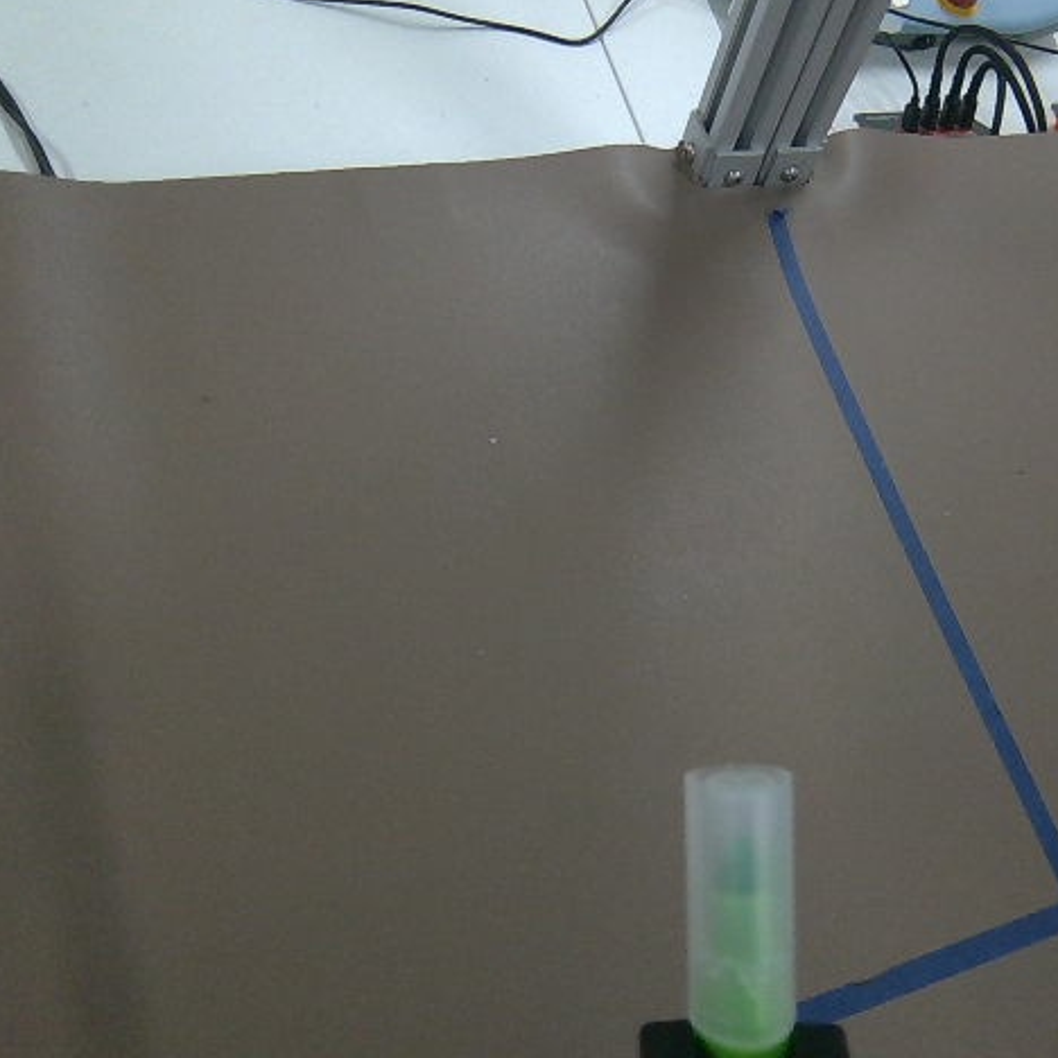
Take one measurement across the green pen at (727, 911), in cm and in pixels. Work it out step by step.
Physical span: about 1.5 cm
Opposite edges: (689, 912), (793, 911)
Apparent span = sqrt((793 - 689)^2 + (912 - 911)^2) = 104 px
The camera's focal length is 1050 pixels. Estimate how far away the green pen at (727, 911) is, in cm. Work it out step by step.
Depth = focal length * physical span / apparent span = 1050 * 1.5 / 104 = 15.1 cm
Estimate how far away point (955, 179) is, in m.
0.590
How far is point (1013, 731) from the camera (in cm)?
44.1
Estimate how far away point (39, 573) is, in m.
0.373
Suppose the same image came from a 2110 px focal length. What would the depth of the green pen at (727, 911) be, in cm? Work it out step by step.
Depth = focal length * physical span / apparent span = 2110 * 1.5 / 104 = 30.4 cm
